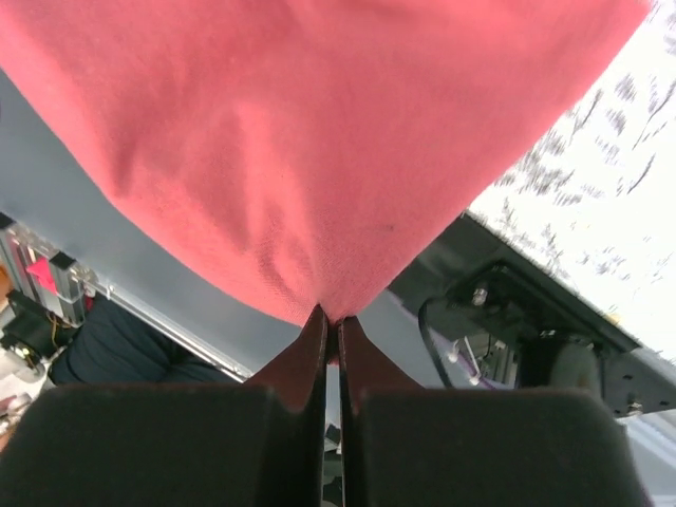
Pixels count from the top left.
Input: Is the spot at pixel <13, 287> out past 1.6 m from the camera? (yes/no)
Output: No
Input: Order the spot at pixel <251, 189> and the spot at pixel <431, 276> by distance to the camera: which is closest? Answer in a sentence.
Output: The spot at pixel <251, 189> sits closer.
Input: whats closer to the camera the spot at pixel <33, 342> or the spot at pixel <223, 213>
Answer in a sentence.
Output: The nearer one is the spot at pixel <223, 213>.
